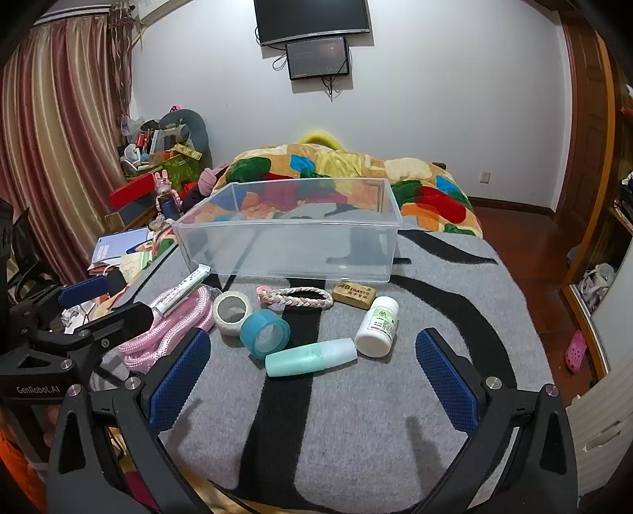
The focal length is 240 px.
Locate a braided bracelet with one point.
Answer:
[294, 296]

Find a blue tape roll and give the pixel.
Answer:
(264, 332)

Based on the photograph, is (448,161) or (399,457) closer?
(399,457)

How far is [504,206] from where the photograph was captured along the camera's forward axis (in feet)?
5.117

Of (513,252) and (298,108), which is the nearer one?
(513,252)

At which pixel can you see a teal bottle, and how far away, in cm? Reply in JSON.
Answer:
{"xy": [310, 358], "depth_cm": 17.4}

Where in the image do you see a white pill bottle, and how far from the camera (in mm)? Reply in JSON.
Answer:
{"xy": [376, 326], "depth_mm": 173}

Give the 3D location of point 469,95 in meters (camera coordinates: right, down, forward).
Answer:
(1.102, -1.165, 1.128)

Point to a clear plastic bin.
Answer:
(292, 253)

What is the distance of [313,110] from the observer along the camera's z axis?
1.458 metres

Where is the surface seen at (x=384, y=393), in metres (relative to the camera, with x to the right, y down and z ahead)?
(0.054, 0.095, 0.154)

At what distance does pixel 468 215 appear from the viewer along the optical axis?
0.561m

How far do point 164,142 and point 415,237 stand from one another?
1924 millimetres

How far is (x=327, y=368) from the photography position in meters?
0.178

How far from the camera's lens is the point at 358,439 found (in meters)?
0.128

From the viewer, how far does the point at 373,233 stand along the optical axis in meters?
0.225

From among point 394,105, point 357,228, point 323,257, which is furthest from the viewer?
point 394,105

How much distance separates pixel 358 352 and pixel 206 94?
203.6 centimetres

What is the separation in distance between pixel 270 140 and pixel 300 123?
266mm

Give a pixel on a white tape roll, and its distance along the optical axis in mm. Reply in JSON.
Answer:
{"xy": [232, 312], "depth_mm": 215}

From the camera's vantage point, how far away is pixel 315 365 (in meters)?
0.172

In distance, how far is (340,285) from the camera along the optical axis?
243mm

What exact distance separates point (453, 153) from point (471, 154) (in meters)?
0.162
